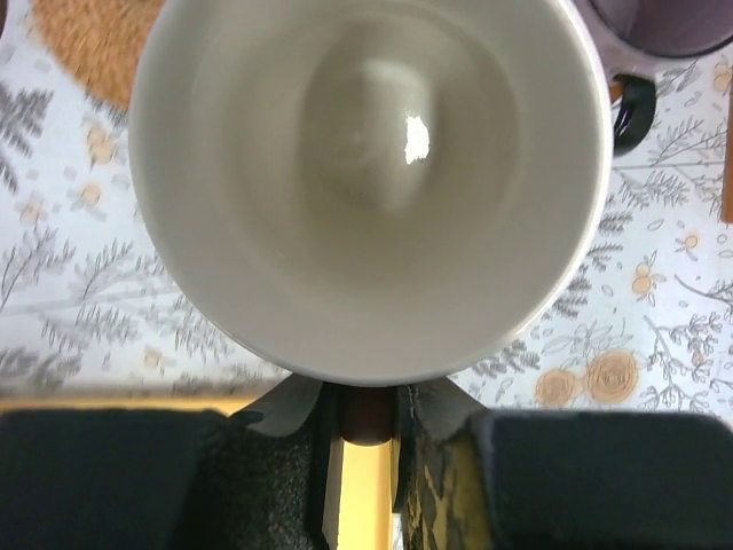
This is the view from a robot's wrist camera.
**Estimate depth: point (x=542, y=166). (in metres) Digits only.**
0.091

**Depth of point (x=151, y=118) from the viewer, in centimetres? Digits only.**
7.8

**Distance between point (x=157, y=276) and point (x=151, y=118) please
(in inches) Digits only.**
7.5

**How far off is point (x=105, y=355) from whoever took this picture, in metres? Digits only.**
0.254

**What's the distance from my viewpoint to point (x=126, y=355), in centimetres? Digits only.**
25.5

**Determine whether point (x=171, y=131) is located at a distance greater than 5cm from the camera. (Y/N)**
Y

